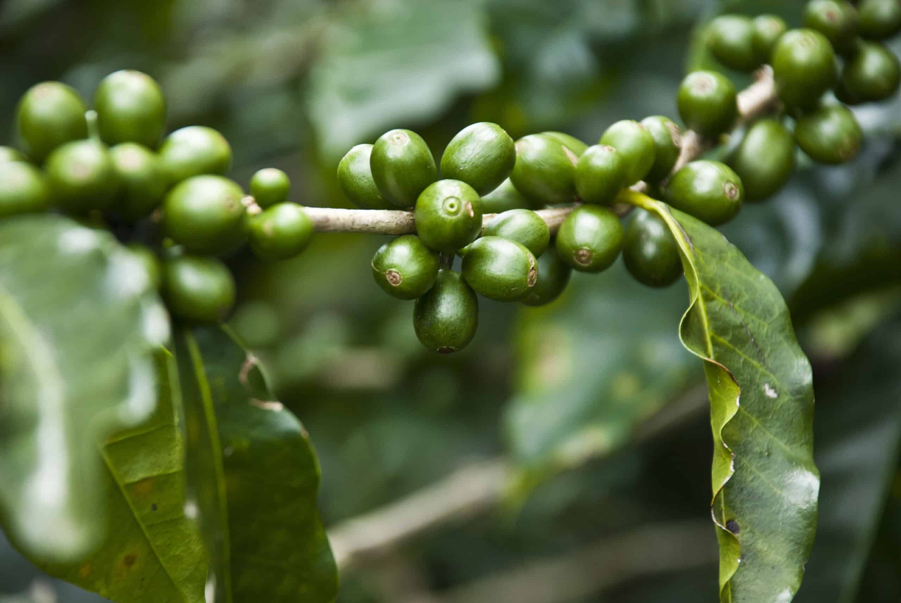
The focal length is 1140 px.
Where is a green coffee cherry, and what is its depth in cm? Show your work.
Pixel: (205, 214)
Endpoints: (163, 205), (244, 222)
Apparent size = √((244 − 163)² + (222 − 205)²) = 83 px
True size ≈ 1.4 cm
Depth = focal length × true size ÷ apparent size = 1140 × 1.4 ÷ 83 = 19.2 cm
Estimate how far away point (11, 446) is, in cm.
15.0
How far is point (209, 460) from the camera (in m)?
0.21
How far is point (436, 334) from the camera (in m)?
0.19
